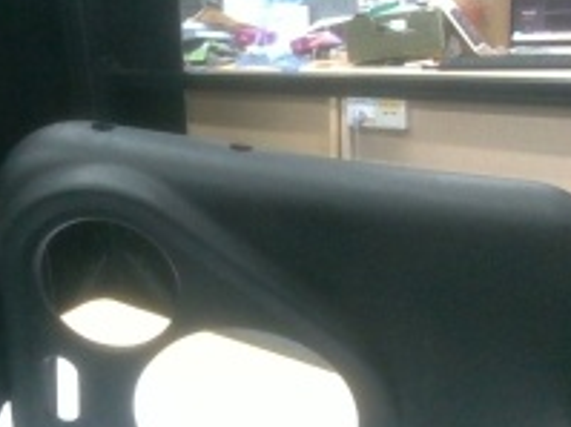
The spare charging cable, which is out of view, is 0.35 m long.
I'd like the distance from the camera to the point at (305,176). I need it in inches. No need to be exact. Just the number.
3
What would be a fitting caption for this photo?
A dark case with rounded cutouts fills the foreground, with a cluttered desk behind it.
need distance the phone case located at (411,333) to the point at (417,84)
I need it in inches. No need to be exact. Just the number.
45
Is the gap between the camera and the phone case located at (411,333) smaller than 1.4 in? (Y/N)
N
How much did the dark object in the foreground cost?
Can't tell from the photo.
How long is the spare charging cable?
The spare charging cable is 0.35 m long.
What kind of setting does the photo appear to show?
It appears to be an indoor workspace, such as an office or lab, with a cluttered desk.
